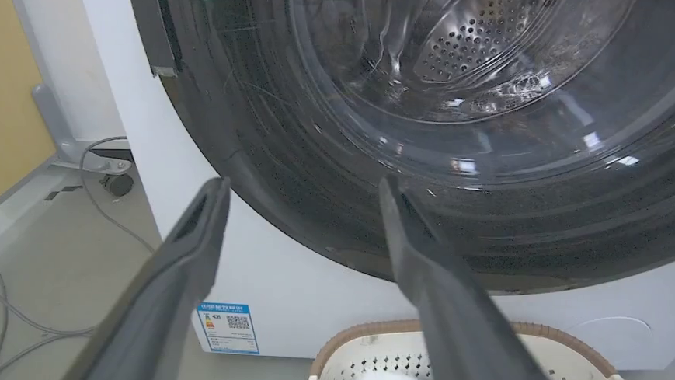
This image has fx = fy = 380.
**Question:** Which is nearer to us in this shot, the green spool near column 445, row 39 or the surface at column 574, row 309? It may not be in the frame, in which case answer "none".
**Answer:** none

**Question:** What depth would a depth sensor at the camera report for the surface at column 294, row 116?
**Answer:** 30.3 centimetres

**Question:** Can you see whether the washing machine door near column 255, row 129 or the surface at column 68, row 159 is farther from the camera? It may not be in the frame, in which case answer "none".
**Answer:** the surface at column 68, row 159

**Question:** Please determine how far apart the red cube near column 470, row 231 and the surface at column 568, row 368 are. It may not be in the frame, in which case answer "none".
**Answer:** none

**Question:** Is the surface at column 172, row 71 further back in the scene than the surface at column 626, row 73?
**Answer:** nope

